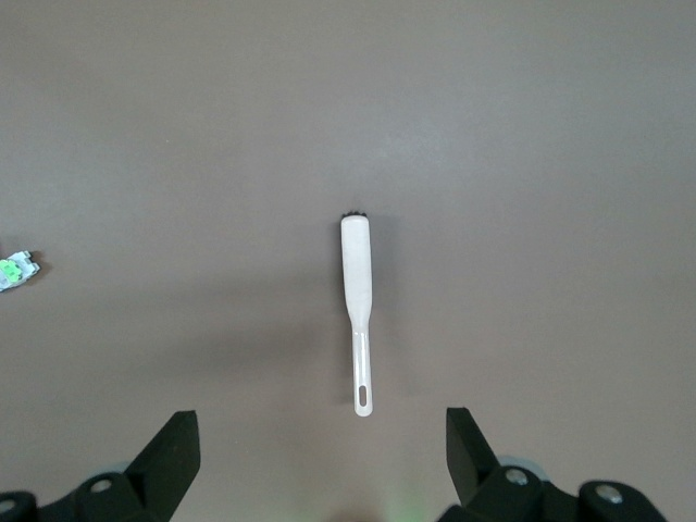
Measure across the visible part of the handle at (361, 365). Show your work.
True span ~ 12.7 cm
Edges: (360, 331), (364, 416)
Span in the image = sqrt((364 - 360)**2 + (416 - 331)**2) = 85 px
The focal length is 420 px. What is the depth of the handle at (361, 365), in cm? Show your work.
Depth = focal length * true span / span in the image = 420 * 12.7 / 85 = 62.8 cm
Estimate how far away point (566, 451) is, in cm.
67.5
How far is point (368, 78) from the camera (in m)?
0.59
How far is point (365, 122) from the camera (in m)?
0.60
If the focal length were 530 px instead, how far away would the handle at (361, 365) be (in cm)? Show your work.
Depth = focal length * true span / span in the image = 530 * 12.7 / 85 = 79.2 cm
